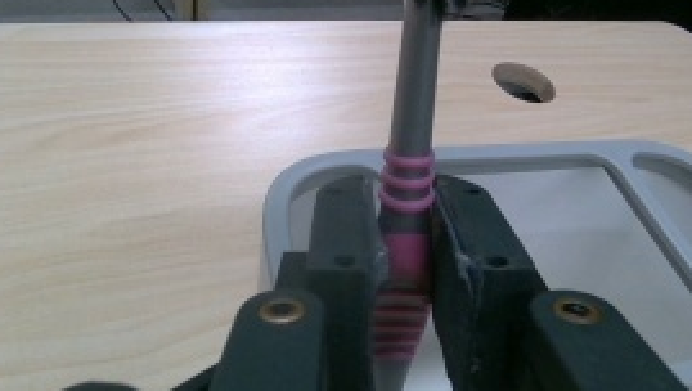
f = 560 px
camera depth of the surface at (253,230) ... 27.2 cm
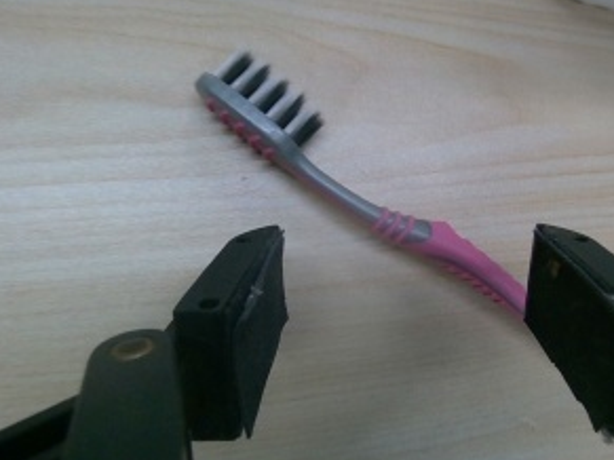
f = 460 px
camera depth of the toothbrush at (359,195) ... 12.9 cm
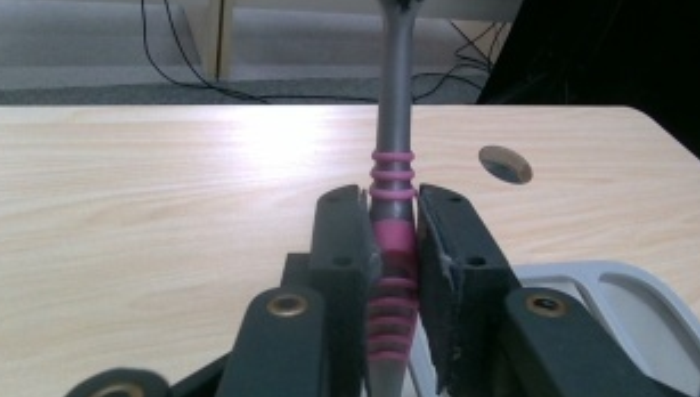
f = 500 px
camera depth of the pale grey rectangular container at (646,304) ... 19.1 cm
